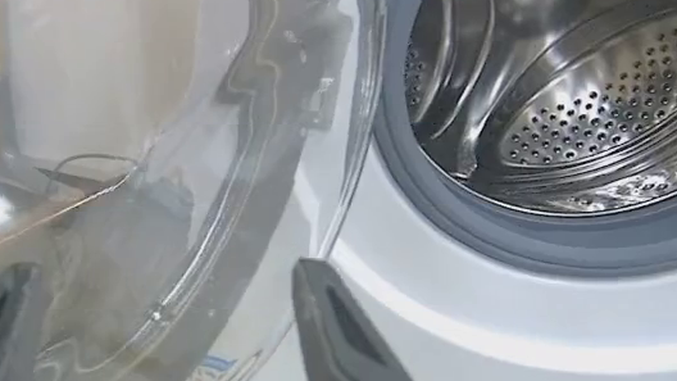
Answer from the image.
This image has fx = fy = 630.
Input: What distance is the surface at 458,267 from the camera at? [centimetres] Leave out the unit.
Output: 56.6
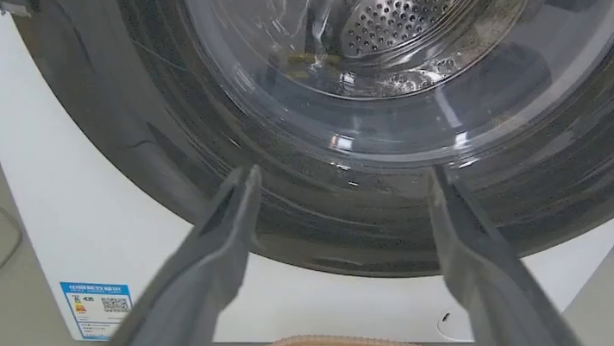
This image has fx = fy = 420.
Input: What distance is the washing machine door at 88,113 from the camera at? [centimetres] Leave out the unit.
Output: 30.0
